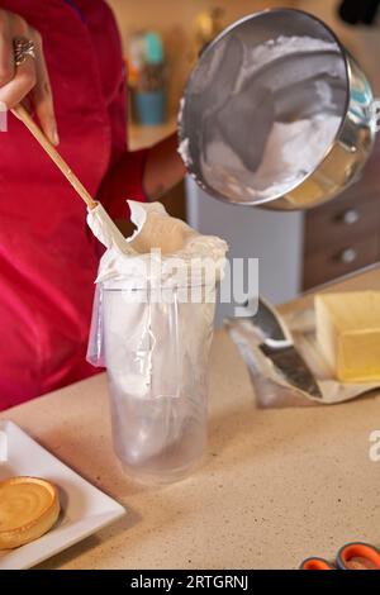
Operator: What's the depth of the wooden spatula in this frame?
Robot: 35.3 inches
Operator: Between the wooden spatula at pixel (x=53, y=155) and the piping bag at pixel (x=156, y=334), what's the distance?
Robot: 6.6 inches
